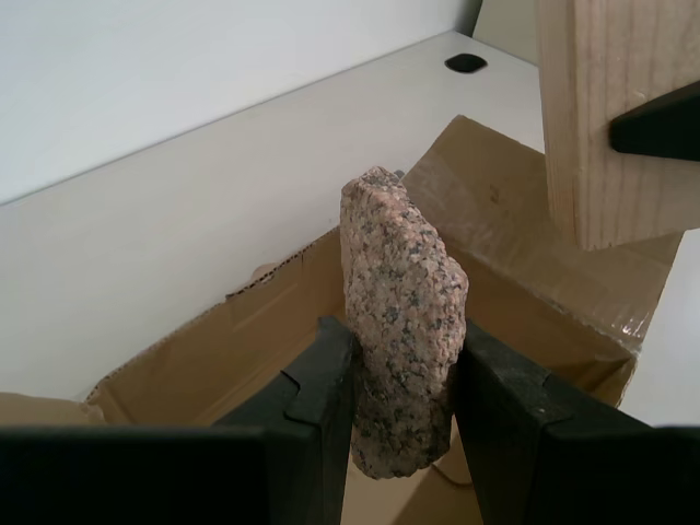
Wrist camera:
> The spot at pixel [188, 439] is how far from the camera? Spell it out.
Three centimetres
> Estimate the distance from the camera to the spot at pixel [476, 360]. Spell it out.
Eight centimetres
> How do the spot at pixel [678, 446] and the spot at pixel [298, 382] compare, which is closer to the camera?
The spot at pixel [678, 446]
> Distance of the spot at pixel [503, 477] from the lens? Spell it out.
Seven centimetres
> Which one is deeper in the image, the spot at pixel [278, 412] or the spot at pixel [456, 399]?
The spot at pixel [456, 399]
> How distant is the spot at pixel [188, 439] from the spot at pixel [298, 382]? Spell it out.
Four centimetres
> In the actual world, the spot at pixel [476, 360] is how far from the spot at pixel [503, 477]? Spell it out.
Two centimetres
